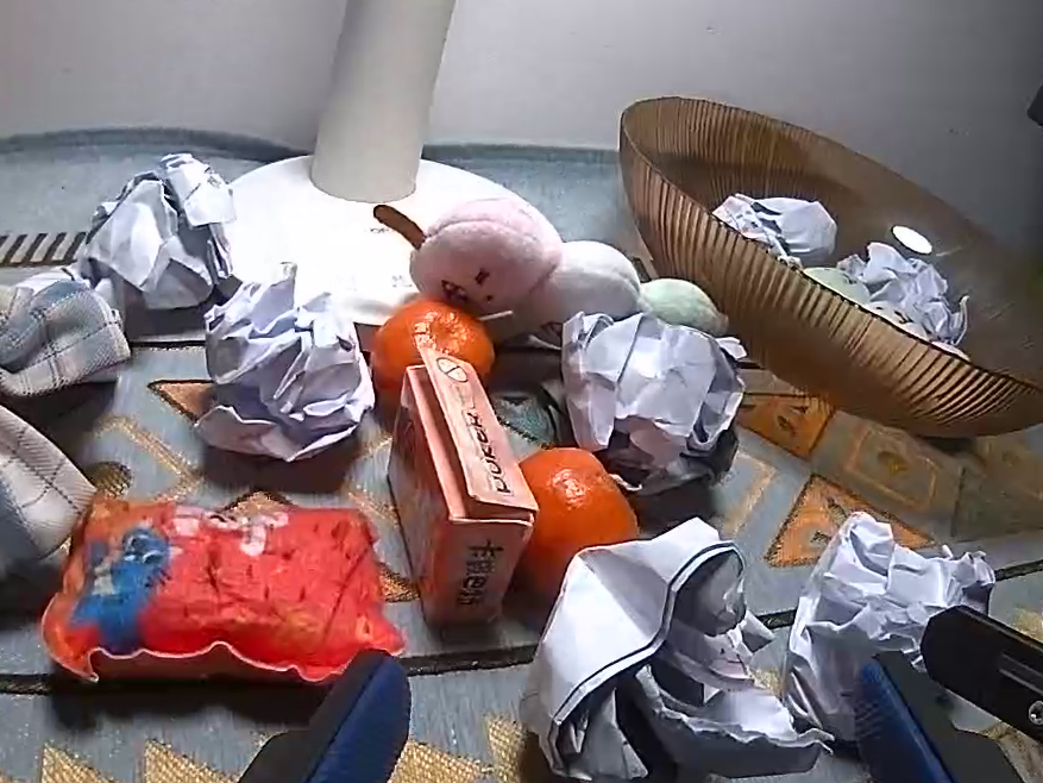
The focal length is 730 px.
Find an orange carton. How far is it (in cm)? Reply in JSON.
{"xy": [464, 502], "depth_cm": 15.8}
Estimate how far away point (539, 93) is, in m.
0.37
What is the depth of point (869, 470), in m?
0.30
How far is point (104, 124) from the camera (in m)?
0.28
